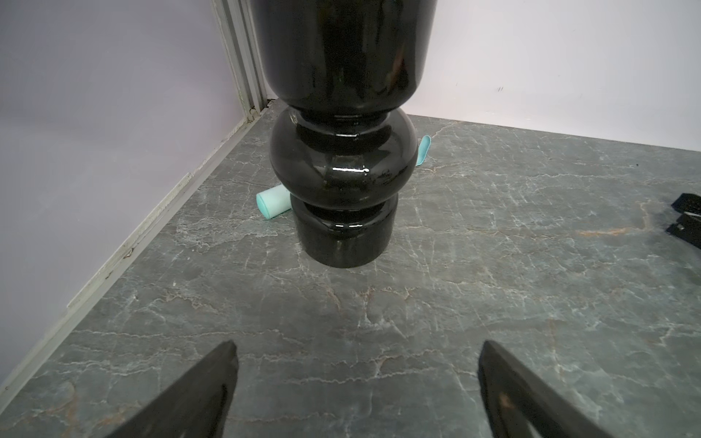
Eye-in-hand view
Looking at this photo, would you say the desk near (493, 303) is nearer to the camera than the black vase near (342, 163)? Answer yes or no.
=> No
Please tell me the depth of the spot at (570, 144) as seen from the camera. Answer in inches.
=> 13.9 inches
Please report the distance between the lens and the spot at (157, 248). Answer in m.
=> 0.224 metres
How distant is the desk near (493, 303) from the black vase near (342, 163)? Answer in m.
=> 0.161 metres
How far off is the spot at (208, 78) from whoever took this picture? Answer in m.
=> 0.352 metres
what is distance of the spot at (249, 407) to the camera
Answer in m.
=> 0.152 metres
